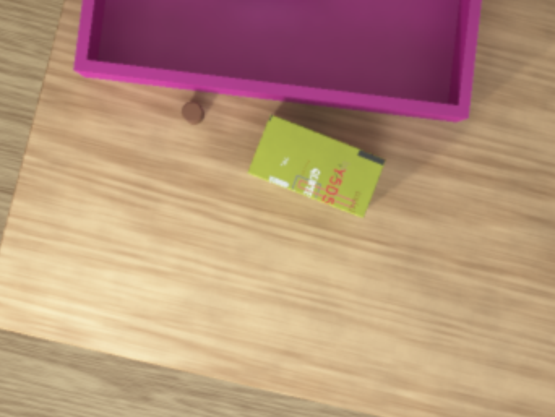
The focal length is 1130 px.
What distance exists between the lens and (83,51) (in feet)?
3.716

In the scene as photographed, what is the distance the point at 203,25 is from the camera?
1.206m

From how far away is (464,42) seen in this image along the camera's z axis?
114.3 cm

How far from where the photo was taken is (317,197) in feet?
3.743

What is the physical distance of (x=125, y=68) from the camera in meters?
1.134

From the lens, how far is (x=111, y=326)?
3.982 ft

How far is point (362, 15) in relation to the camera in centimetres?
120.8

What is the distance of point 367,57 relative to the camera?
1209mm
